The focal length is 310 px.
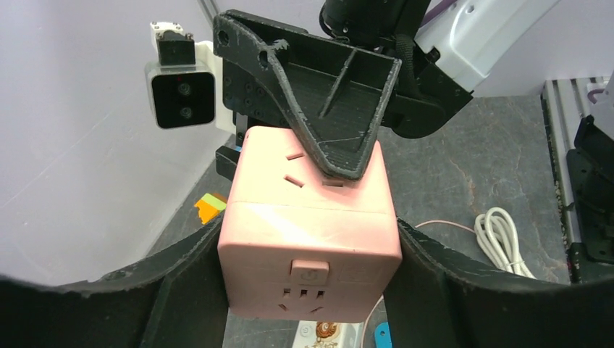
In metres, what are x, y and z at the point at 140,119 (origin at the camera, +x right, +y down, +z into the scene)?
(-0.350, -0.113, 0.634)

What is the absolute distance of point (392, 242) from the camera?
0.100 m

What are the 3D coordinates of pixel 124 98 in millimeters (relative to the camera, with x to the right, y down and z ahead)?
(-364, -149, 605)

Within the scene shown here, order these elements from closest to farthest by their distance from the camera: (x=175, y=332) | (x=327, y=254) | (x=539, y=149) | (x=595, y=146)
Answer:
(x=175, y=332), (x=327, y=254), (x=595, y=146), (x=539, y=149)

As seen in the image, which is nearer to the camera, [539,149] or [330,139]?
[330,139]

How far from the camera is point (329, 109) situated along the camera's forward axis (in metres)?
0.135

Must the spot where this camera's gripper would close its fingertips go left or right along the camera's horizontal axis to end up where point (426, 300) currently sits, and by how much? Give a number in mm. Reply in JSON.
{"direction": "right", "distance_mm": 33}

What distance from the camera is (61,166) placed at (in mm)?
517

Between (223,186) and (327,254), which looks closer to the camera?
(327,254)

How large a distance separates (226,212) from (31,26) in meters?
0.589

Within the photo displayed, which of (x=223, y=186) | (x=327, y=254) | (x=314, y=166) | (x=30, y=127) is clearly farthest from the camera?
(x=223, y=186)

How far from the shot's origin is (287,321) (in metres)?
0.460

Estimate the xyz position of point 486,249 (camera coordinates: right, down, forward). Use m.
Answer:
(0.242, 0.102, 0.430)

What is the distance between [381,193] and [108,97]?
2.072 ft

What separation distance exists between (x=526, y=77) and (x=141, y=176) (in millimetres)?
829

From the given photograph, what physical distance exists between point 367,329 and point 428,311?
0.381 m

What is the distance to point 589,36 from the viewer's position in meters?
0.564

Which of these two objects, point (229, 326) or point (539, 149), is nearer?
point (229, 326)

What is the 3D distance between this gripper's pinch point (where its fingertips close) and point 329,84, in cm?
6.4

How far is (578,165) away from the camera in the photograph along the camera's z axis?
1.569ft

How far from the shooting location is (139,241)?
2.129 feet

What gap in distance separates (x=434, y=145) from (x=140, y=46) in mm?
617

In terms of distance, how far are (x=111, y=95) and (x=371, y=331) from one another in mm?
602

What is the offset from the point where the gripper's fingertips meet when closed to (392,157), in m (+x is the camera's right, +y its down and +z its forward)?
(0.160, -0.053, 0.471)

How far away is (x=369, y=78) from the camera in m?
0.157

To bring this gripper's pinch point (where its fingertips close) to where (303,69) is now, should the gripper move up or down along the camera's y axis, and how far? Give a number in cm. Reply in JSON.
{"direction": "up", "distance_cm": 7.3}

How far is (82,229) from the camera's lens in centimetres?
55.1
